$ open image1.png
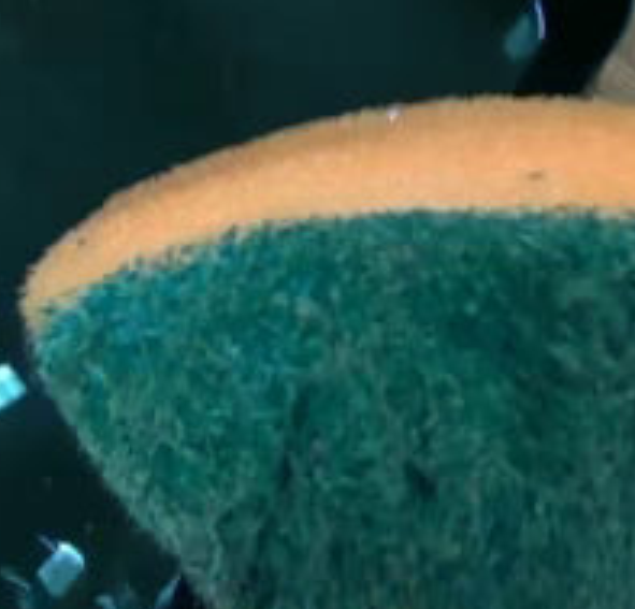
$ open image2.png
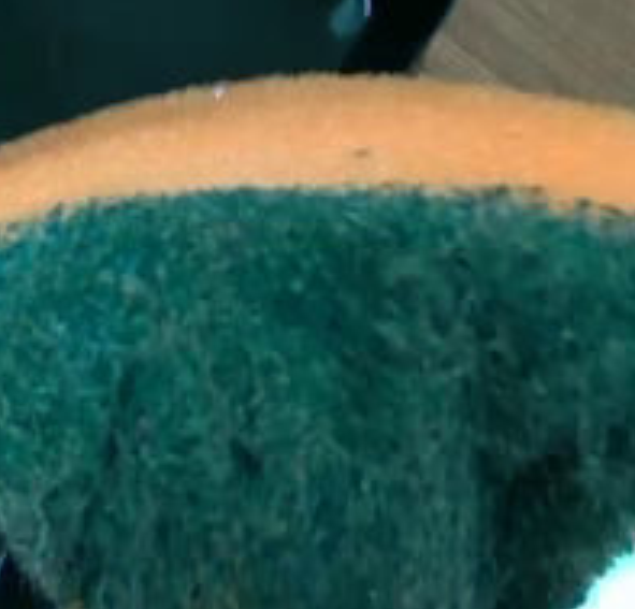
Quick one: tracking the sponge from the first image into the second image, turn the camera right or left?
Left.
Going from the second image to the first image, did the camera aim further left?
Yes.
